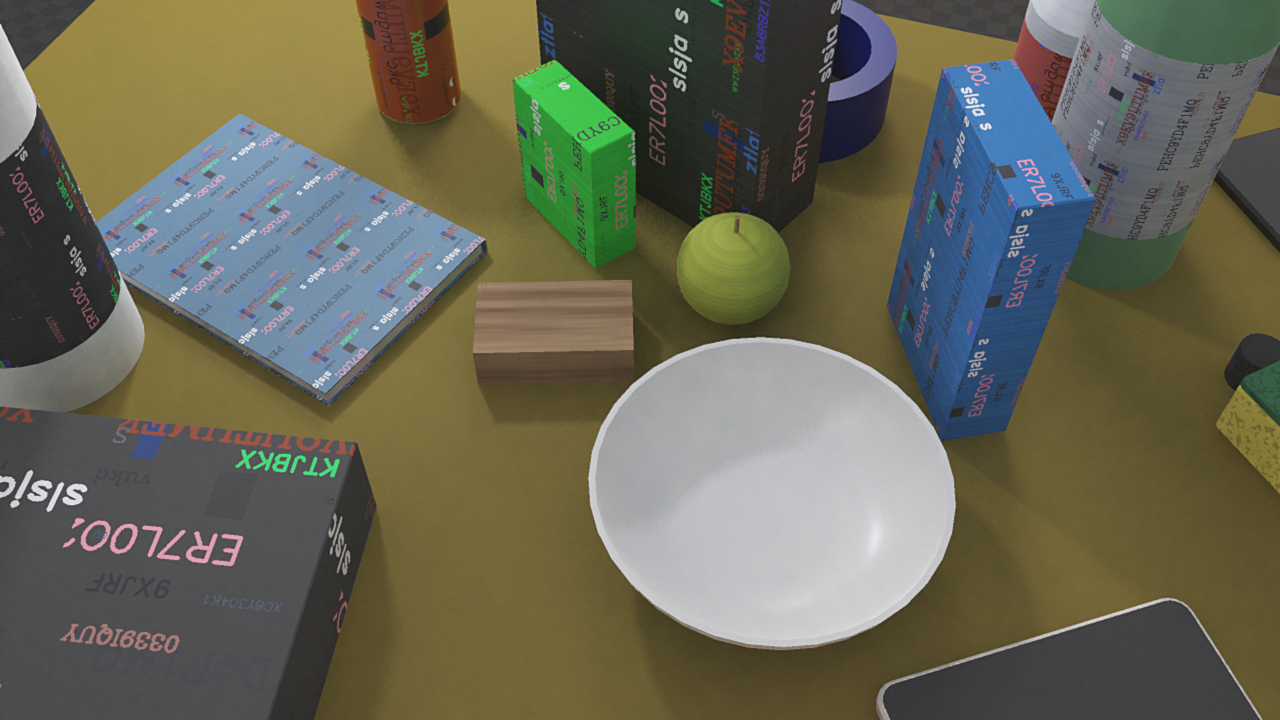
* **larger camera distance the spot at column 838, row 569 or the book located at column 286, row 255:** The book located at column 286, row 255
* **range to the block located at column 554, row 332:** 25 in
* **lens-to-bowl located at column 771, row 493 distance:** 24 in
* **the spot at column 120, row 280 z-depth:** 26 in
